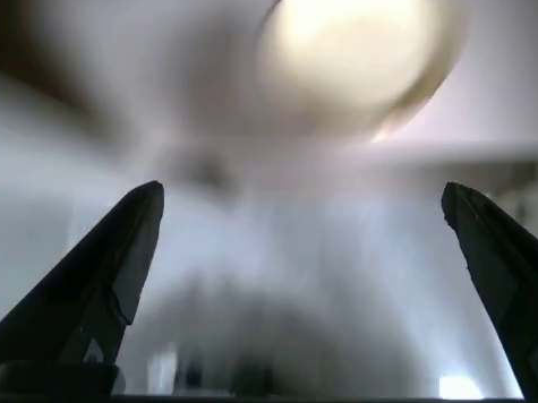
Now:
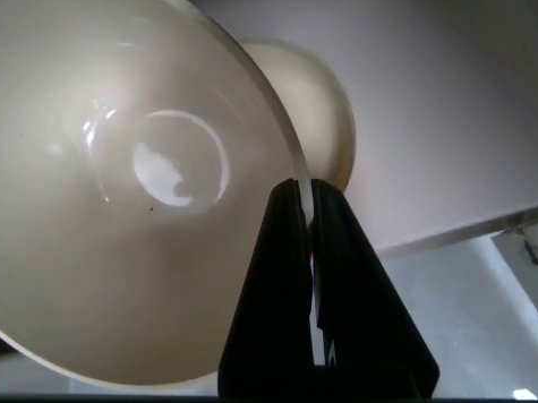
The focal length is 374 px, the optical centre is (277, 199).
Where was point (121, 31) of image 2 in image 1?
out of view
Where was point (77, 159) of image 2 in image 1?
out of view
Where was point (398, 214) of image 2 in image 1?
[464, 121]
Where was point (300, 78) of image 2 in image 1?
out of view
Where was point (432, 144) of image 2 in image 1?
[506, 77]
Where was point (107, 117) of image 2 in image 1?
out of view
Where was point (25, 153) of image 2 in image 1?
out of view
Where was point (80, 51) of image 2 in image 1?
out of view
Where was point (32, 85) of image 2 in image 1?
out of view
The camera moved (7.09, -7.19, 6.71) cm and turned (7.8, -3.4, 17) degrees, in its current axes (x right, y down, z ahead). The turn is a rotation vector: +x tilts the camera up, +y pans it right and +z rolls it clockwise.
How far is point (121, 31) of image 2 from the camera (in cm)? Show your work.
Match in image 1: out of view, so can't triangulate
Estimated depth ≈ 13.9 cm
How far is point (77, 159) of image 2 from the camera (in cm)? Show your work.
Match in image 1: out of view, so can't triangulate
Estimated depth ≈ 17.3 cm
